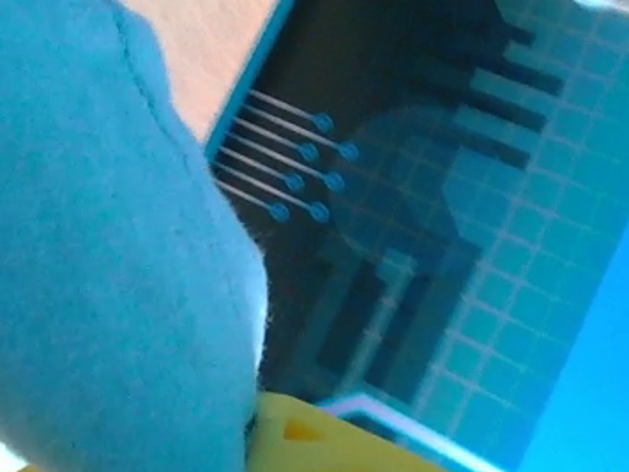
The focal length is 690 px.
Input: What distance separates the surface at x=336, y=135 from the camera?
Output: 76.4 cm
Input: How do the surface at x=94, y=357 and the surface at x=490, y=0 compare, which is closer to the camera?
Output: the surface at x=94, y=357
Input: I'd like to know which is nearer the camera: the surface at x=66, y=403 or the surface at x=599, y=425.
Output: the surface at x=66, y=403
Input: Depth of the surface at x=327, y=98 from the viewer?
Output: 77.1 cm
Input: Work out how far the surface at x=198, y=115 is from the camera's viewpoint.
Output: 65.8 cm
